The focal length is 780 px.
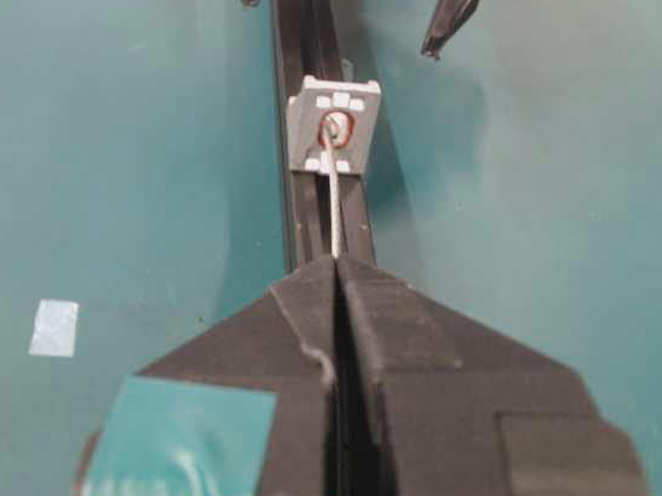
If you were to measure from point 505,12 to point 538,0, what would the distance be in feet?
0.085

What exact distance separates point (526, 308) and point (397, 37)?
149 millimetres

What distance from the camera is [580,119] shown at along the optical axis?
12.51 inches

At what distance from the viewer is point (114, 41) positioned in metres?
0.300

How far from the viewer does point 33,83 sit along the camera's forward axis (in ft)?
0.899

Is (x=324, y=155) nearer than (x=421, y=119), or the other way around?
(x=324, y=155)

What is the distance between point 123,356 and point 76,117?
101 millimetres

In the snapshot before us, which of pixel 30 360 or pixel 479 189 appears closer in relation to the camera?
pixel 30 360

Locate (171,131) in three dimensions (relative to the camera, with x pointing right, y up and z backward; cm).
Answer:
(-5.5, 4.0, -26.8)

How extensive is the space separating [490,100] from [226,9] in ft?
0.383

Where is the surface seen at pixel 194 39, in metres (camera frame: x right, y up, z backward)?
(-0.054, 0.083, -0.309)

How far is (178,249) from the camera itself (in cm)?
23.2

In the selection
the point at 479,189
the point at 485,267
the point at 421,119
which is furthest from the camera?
the point at 421,119

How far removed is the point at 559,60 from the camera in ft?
1.139

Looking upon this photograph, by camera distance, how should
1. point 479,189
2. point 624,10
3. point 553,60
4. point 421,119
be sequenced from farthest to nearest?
point 624,10
point 553,60
point 421,119
point 479,189

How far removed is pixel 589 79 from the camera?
1.116 feet

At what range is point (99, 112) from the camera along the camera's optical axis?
0.269m

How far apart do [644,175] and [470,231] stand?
8.5 cm

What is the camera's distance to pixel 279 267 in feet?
0.767

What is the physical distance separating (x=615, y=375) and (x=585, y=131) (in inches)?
4.73

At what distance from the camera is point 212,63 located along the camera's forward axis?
0.300m

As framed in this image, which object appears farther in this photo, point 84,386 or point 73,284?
point 73,284

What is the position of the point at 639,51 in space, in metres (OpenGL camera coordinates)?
(0.143, 0.092, -0.366)
